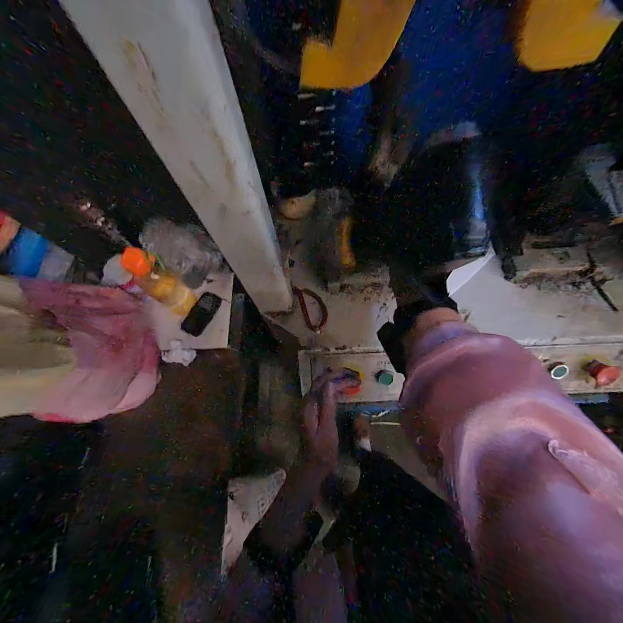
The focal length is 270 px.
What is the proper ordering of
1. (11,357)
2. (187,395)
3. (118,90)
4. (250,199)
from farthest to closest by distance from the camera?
(187,395)
(11,357)
(250,199)
(118,90)

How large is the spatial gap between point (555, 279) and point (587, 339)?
125 mm

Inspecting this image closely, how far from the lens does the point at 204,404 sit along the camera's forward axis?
636mm

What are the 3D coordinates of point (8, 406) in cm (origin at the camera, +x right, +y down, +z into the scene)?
(-47.7, 14.9, 42.4)

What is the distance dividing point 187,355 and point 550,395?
0.659m

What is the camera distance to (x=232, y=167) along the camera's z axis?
230mm

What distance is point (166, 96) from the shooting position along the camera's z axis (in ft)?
0.587

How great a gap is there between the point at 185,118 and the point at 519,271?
61.3cm

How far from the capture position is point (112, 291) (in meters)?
0.621

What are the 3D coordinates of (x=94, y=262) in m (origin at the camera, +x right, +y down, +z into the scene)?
(-0.476, -0.108, 0.591)

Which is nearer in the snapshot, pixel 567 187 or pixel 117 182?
pixel 567 187

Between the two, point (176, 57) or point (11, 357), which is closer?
point (176, 57)

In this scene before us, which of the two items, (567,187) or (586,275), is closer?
(567,187)

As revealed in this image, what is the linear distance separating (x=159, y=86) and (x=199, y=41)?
0.126 ft

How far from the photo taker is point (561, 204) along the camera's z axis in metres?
0.476

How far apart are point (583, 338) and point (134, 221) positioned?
0.954 metres

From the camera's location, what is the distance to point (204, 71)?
16.9 cm

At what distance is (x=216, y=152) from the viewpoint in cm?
21.6

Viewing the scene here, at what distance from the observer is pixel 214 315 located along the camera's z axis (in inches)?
26.88

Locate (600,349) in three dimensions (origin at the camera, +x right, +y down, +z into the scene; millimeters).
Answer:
(531, 70, 494)

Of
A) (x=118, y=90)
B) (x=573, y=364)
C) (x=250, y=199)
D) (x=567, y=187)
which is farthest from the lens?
(x=573, y=364)

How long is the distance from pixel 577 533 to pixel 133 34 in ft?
1.228

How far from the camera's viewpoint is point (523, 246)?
0.523 m
